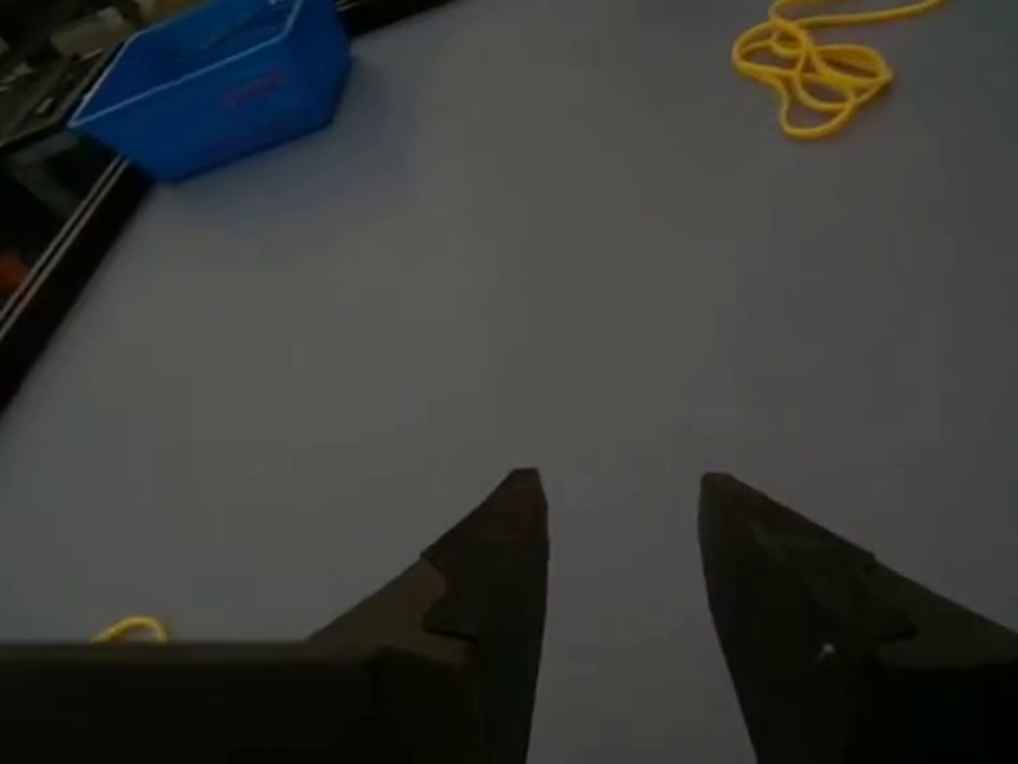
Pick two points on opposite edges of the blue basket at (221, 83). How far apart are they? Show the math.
Actual span ≈ 16.0 cm
Opposite edges: (82, 132), (345, 35)
Apparent span = √((345 − 82)² + (132 − 35)²) = 280 px
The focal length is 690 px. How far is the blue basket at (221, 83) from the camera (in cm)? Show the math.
Distance = focal length × actual span / apparent span = 690 × 16.0 / 280 = 39.4 cm
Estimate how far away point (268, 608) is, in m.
0.210
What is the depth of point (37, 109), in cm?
183.7
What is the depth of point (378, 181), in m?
0.345
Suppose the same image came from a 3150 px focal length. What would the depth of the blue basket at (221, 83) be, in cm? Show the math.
Distance = focal length × actual span / apparent span = 3150 × 16.0 / 280 = 180.0 cm
